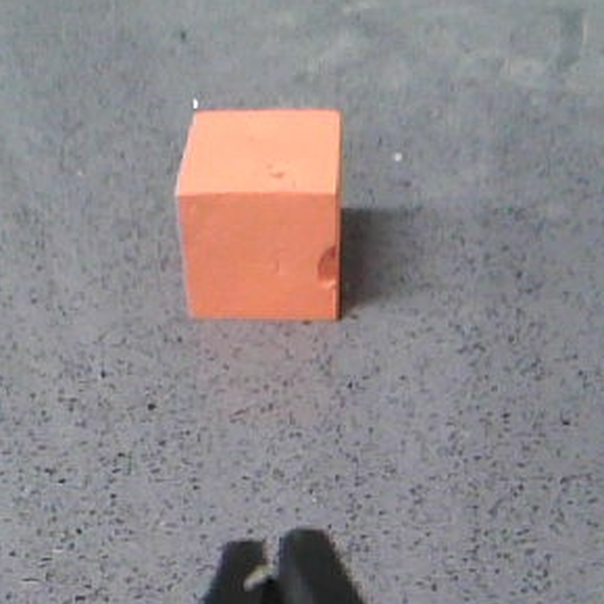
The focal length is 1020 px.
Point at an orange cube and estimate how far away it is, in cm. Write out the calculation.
Position in the image: (261, 240)
Edges: (259, 109), (259, 319)
Size in pixels = 319 - 109 = 210 px
Physical size: about 8.4 cm
Depth = focal length * physical size / size in pixels = 1020 * 8.4 / 210 = 40.8 cm
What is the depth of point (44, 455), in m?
0.361
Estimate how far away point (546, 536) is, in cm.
32.5
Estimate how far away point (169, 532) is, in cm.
33.3
